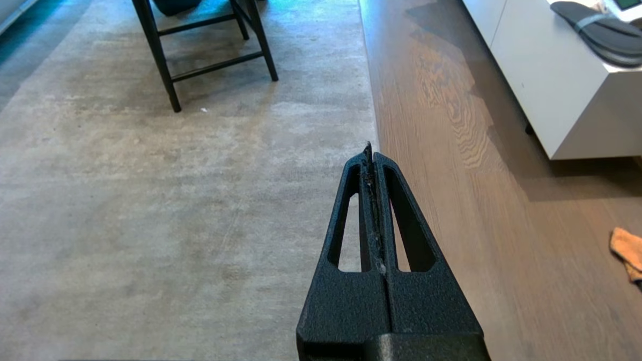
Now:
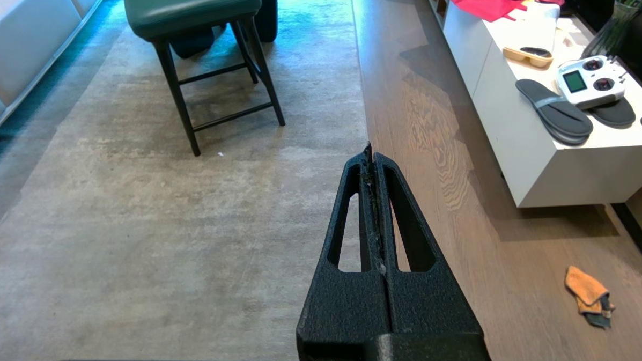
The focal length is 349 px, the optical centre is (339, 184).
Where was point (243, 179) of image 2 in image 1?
[228, 135]
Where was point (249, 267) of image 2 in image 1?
[232, 230]
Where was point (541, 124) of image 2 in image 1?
[585, 47]
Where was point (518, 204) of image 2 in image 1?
[551, 155]
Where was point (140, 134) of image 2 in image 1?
[114, 90]
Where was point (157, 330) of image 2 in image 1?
[118, 301]
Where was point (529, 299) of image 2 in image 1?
[567, 265]
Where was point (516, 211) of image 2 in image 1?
[546, 168]
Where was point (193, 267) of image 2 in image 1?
[165, 230]
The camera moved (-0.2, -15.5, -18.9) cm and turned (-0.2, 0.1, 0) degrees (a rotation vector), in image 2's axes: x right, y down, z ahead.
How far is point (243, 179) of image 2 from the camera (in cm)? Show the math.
Same point in image 1: (228, 135)
Lens distortion: small
Without the rotation = (228, 135) rotated by (0.2, -0.1, 0) degrees = (227, 134)
Parallax in y = 134 − 179 = -45 px
Pixels from centre = 134 − 184 = -50 px
Depth = (focal length × move down − pixels from centre × move ahead) / parallax = (349 × (-15.5) − (-50) × (-18.9)) / (-45) = (-5409.5 − 945) / (-45) = -6354.5 / (-45) = 141.2 cm
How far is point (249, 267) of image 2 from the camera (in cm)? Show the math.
Same point in image 1: (232, 230)
Lens distortion: small
Without the rotation = (232, 230) rotated by (0.2, -0.1, 0) degrees = (231, 229)
Parallax in y = 229 − 267 = -38 px
Pixels from centre = 229 − 184 = 45 px
Depth = (focal length × move down − pixels from centre × move ahead) / parallax = (349 × (-15.5) − 45 × (-18.9)) / (-38) = (-5409.5 − (-850.5)) / (-38) = -4559 / (-38) = 120.0 cm
